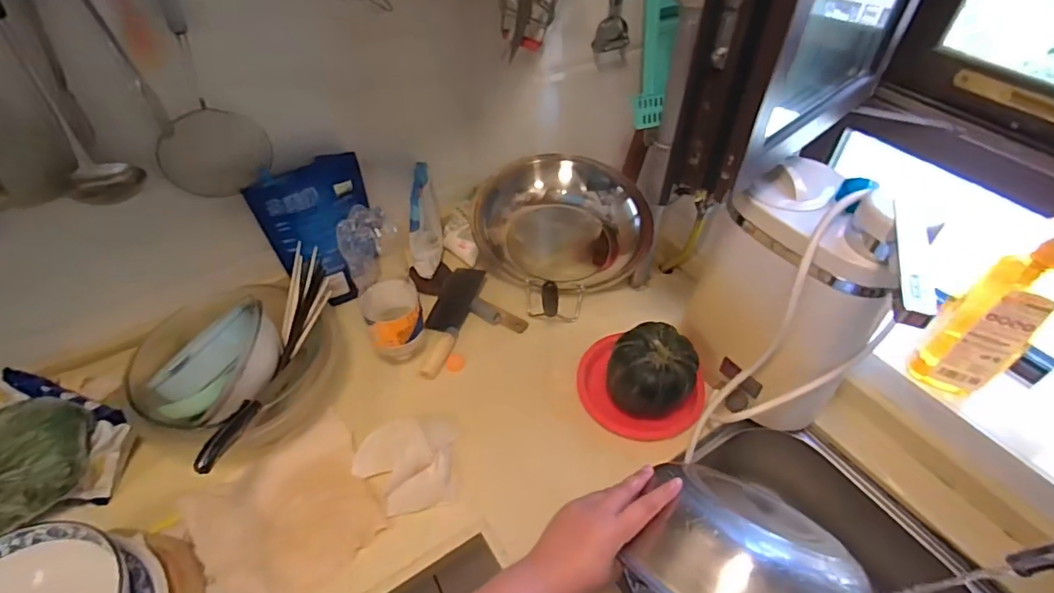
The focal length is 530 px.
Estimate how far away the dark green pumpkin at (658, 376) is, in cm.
78.8
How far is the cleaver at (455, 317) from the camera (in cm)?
94.0
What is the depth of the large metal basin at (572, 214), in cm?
93.4
